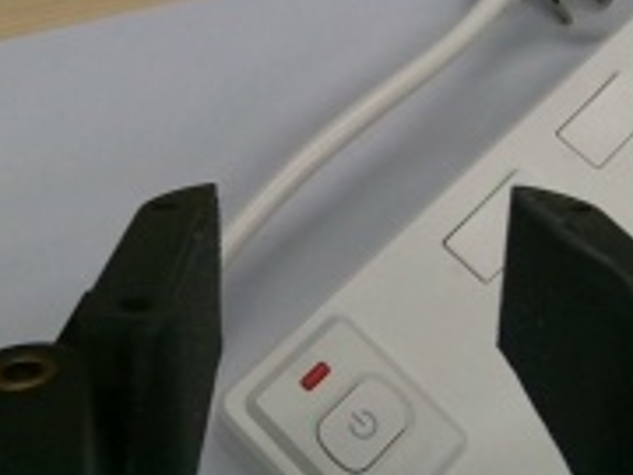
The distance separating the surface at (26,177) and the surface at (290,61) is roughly 8.0 centimeters.
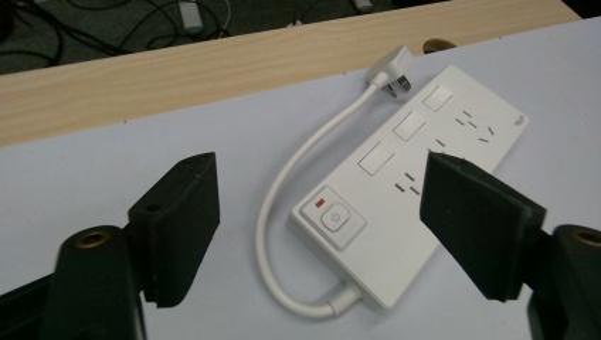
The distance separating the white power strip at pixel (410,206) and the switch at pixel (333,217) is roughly 5.5 centimeters.
